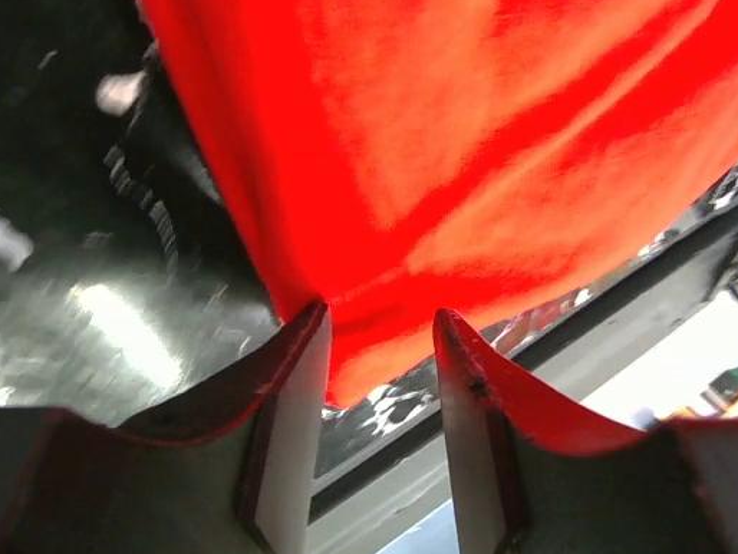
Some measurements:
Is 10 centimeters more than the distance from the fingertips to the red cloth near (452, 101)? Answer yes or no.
Yes
